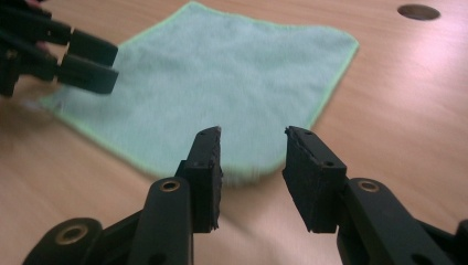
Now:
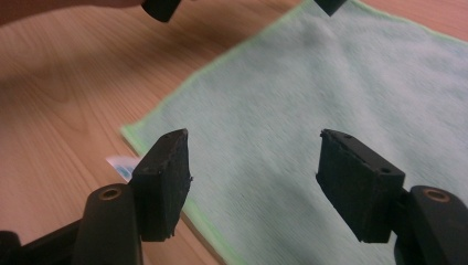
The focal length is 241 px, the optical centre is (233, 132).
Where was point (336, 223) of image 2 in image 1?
hidden
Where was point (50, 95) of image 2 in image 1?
out of view
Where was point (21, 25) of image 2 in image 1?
out of view
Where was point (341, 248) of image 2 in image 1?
hidden
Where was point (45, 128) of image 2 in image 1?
out of view
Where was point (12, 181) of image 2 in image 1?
out of view
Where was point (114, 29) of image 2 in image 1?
hidden
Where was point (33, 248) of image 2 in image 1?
on the gripper
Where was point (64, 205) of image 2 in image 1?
out of view
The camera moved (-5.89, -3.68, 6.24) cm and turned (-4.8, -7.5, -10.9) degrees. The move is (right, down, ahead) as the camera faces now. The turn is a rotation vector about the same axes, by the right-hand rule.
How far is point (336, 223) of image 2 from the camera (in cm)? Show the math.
In image 1: hidden, so can't triangulate
Estimated depth ≈ 12.2 cm
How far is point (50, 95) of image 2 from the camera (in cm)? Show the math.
In image 1: out of view, so can't triangulate
Estimated depth ≈ 18.7 cm
